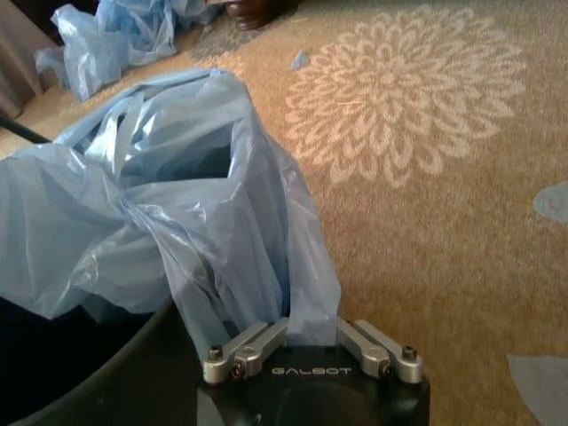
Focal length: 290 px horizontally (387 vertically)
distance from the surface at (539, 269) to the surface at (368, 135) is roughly 0.289 m
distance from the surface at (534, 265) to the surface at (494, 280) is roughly 0.044 m
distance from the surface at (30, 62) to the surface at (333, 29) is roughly 1.410 m
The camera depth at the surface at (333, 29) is 0.766 m.
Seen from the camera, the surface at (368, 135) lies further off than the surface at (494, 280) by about 0.190 m.
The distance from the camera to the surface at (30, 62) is 1.309 m.
